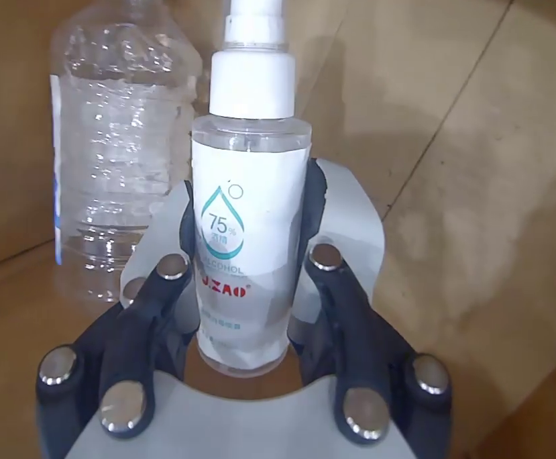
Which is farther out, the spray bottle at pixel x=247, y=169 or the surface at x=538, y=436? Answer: From the camera's viewpoint, the farther of the spray bottle at pixel x=247, y=169 and the surface at x=538, y=436 is the surface at x=538, y=436.
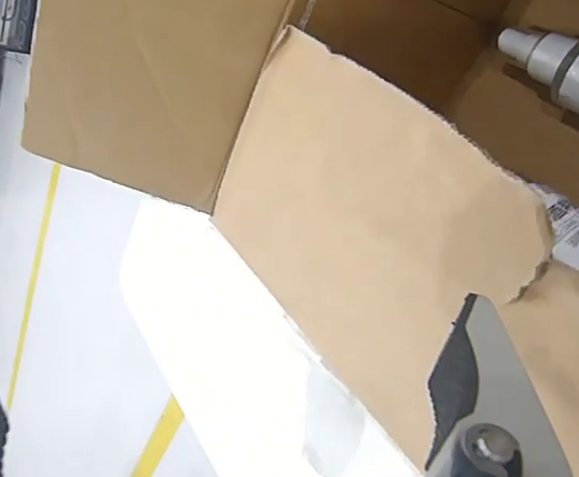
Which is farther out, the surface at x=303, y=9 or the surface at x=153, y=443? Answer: From the camera's viewpoint, the farther of the surface at x=303, y=9 and the surface at x=153, y=443 is the surface at x=153, y=443.
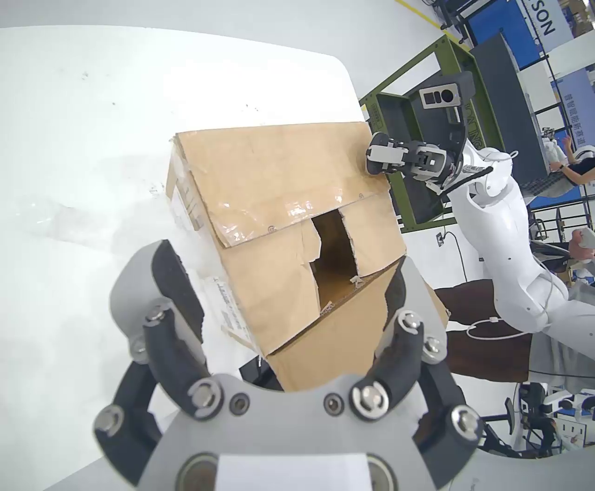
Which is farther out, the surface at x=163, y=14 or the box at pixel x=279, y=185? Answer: From the camera's viewpoint, the farther of the surface at x=163, y=14 and the box at pixel x=279, y=185 is the surface at x=163, y=14.
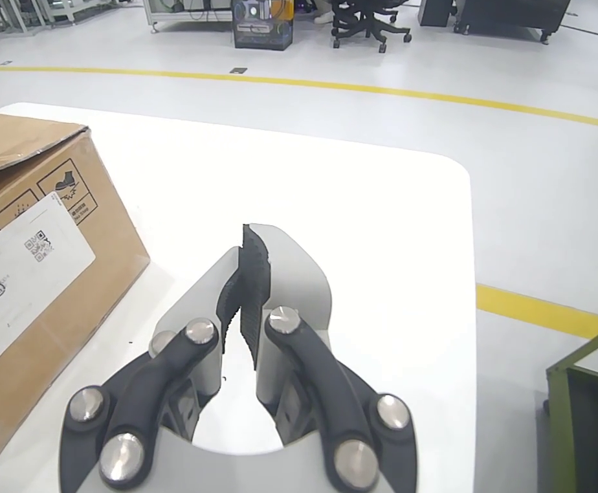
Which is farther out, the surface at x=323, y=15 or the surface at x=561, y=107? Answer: From the camera's viewpoint, the farther of the surface at x=323, y=15 and the surface at x=561, y=107 is the surface at x=323, y=15.
